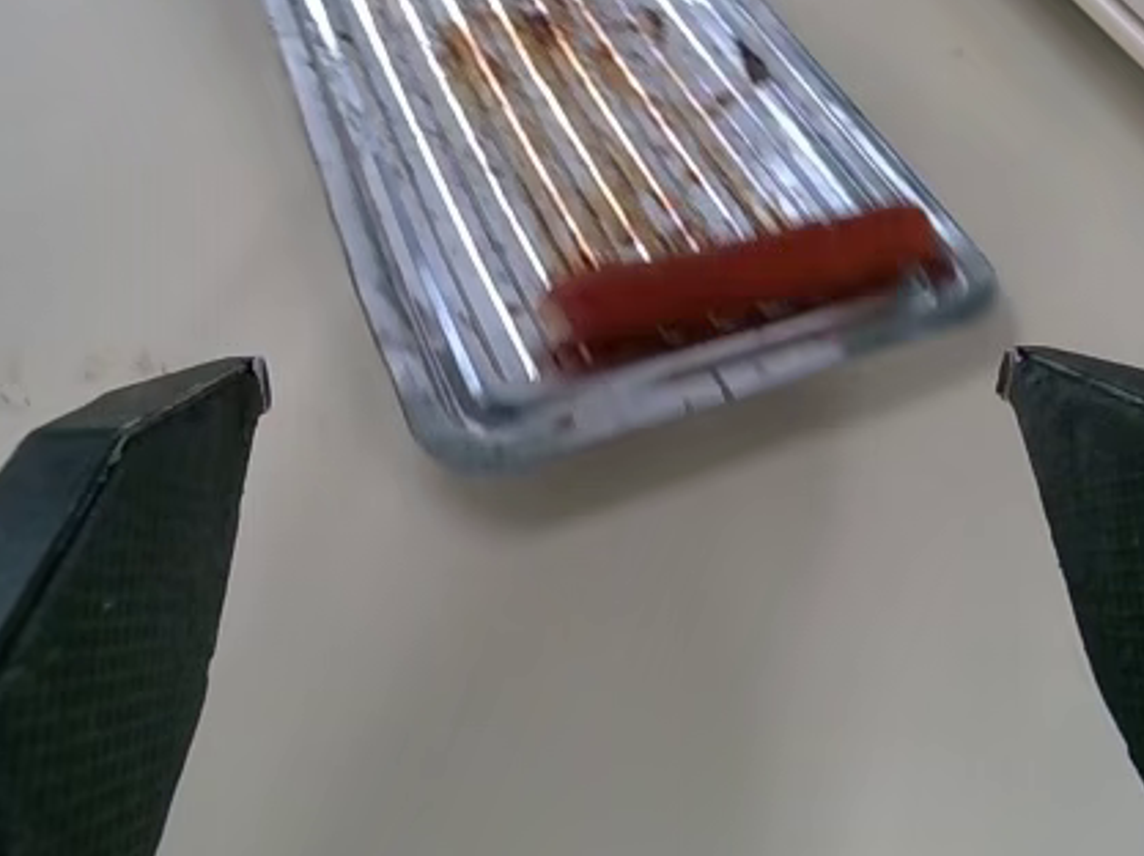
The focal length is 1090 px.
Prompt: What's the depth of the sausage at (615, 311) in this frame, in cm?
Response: 22.5 centimetres

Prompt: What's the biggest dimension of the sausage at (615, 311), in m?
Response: 0.094 metres

